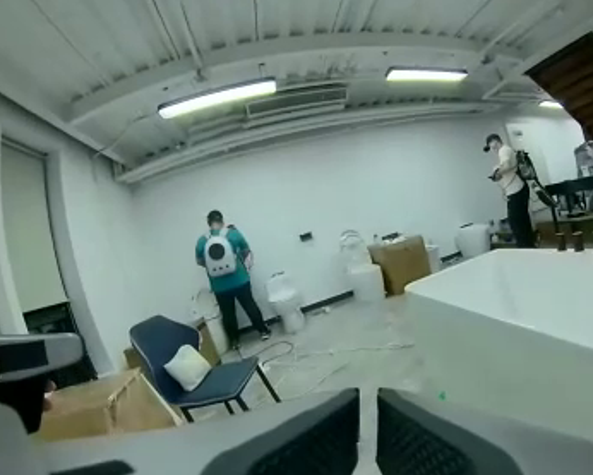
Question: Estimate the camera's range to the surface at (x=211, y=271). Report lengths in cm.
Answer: 290.5cm.

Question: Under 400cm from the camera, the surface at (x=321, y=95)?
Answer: Yes.

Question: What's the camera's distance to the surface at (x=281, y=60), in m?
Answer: 2.665m.

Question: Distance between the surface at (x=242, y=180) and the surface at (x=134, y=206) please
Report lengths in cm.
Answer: 167.2cm.

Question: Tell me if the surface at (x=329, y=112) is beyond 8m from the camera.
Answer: No.

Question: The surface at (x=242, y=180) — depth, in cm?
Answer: 390.9cm.

